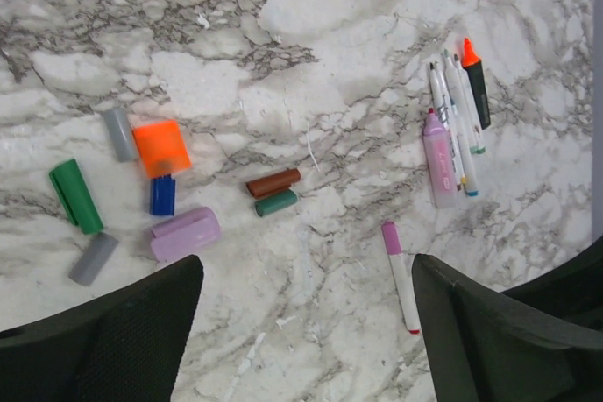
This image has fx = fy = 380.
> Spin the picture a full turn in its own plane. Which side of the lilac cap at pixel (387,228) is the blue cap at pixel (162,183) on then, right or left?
Left.
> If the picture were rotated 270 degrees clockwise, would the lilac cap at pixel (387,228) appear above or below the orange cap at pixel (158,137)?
Above.
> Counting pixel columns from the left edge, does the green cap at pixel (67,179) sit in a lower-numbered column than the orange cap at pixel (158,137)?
Yes.
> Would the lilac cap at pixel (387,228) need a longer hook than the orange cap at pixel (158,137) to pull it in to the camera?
Yes.
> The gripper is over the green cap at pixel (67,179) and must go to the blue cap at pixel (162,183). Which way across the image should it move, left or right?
Right.
